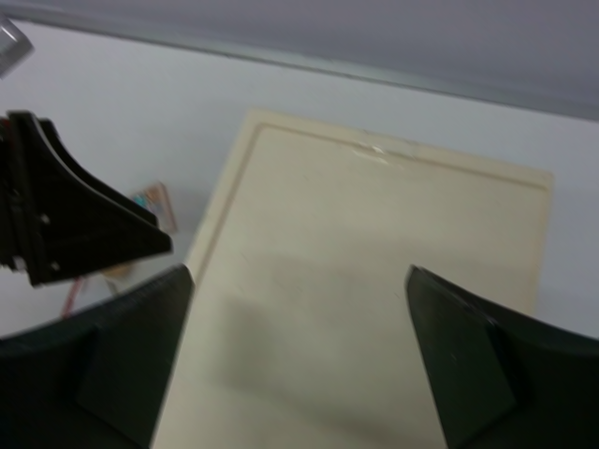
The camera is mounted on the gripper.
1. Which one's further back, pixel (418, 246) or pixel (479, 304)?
pixel (418, 246)
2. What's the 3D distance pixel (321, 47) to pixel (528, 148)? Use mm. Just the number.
297
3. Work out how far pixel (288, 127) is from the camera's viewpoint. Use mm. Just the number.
215
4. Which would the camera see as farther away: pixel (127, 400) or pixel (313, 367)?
pixel (313, 367)
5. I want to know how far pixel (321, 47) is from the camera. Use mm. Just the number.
511
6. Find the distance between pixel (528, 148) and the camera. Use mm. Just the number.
438
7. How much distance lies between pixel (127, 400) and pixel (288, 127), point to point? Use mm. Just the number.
162
